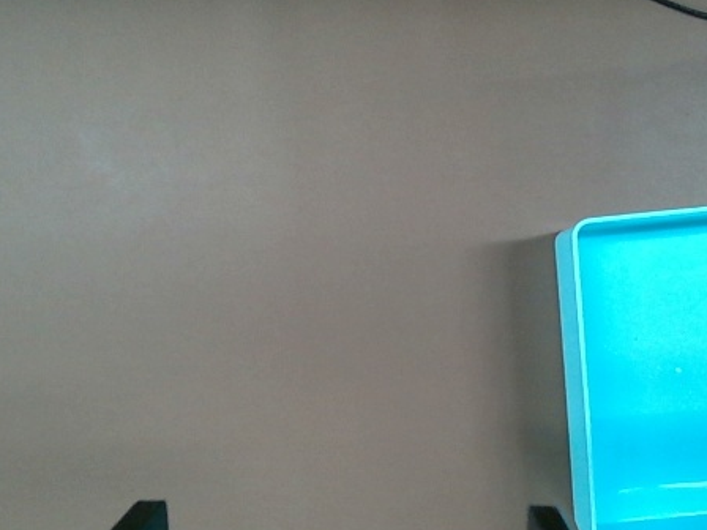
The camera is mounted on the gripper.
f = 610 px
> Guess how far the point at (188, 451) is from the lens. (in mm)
619
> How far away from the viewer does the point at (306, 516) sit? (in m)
0.612
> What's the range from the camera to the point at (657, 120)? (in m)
0.565
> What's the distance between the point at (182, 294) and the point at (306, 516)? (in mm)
257
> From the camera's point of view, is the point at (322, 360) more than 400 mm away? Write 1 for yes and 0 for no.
1
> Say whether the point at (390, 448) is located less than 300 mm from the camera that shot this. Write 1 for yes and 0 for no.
0
